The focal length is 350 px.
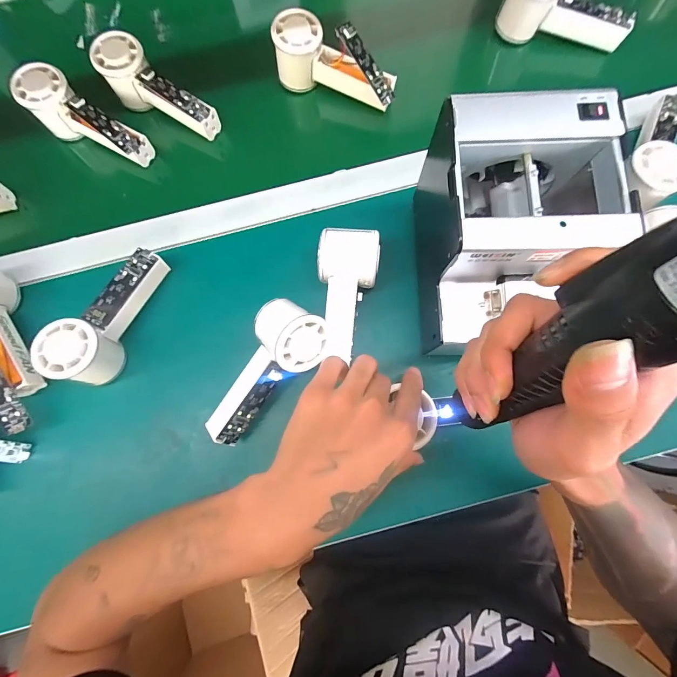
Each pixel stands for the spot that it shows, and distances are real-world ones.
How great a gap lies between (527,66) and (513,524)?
2.058 feet

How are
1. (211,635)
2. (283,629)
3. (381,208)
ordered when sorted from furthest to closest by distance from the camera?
(211,635) → (283,629) → (381,208)

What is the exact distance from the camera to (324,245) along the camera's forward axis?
1.105 feet

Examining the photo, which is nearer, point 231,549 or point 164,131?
point 231,549

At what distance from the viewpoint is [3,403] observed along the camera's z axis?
33.5 centimetres

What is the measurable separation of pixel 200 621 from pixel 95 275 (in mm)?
1060

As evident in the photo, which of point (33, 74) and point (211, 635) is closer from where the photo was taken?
point (33, 74)

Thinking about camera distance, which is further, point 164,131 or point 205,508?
point 164,131

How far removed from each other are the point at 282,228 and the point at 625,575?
439 mm

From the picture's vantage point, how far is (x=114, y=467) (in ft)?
1.209

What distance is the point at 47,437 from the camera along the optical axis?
0.359 meters

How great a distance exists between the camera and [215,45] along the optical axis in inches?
26.01

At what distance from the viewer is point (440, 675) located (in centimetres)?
32.4

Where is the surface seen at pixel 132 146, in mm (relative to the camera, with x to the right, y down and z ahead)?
(-236, -221, 397)

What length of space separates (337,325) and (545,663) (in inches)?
13.40

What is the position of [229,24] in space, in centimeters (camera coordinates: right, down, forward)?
(-20.5, -59.2, 65.2)

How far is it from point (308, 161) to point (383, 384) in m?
0.430

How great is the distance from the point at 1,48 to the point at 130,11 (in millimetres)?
255

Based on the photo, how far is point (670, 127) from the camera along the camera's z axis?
37.2 cm

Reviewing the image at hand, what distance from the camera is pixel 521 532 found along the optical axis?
454mm

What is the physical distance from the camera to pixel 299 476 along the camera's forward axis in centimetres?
21.1

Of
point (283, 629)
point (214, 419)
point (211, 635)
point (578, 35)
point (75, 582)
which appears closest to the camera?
point (75, 582)

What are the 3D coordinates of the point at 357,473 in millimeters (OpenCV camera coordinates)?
(12, 84, 214)
